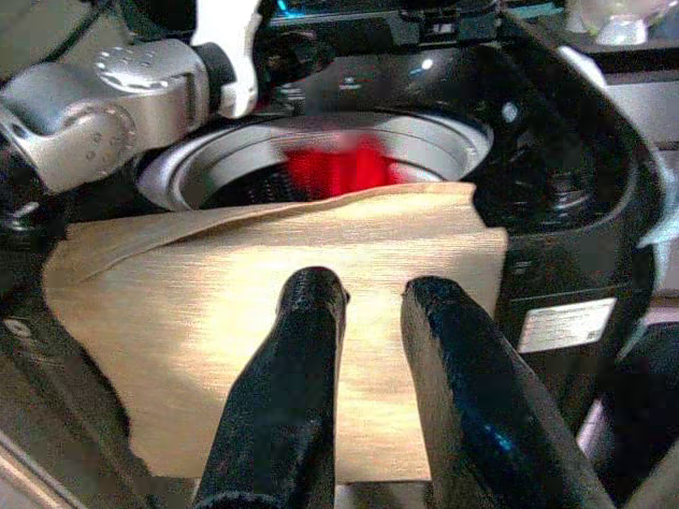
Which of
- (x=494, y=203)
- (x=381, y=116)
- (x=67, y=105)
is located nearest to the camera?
(x=67, y=105)

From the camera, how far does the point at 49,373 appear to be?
37.6 cm

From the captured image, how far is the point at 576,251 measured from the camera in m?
0.288

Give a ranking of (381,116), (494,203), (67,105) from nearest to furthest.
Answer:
(67,105), (494,203), (381,116)

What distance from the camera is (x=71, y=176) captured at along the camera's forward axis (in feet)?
0.803

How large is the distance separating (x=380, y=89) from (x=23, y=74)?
1.493ft

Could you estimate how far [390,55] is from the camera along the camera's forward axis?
564 millimetres

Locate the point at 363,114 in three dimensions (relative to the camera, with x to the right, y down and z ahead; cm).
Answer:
(3.5, -20.6, 63.3)

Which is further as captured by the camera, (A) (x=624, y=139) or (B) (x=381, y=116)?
(B) (x=381, y=116)

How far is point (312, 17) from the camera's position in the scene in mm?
493

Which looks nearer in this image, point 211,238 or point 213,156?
point 211,238

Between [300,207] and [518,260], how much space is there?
6.43 inches

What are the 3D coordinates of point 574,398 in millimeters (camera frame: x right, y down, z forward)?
(205, 127, 378)

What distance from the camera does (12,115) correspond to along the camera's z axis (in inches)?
8.78

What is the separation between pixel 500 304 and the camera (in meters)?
0.298

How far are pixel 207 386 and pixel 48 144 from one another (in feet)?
0.732

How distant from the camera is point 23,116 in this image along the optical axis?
0.751ft

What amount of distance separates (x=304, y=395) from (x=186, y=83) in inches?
10.38

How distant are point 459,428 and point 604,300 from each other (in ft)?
0.994

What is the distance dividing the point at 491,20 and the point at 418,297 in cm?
54.8

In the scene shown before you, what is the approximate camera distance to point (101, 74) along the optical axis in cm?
25.1

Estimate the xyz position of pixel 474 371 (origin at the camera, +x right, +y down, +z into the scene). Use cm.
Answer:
(2.0, 1.7, 6.4)

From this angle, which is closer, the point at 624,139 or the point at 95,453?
the point at 624,139
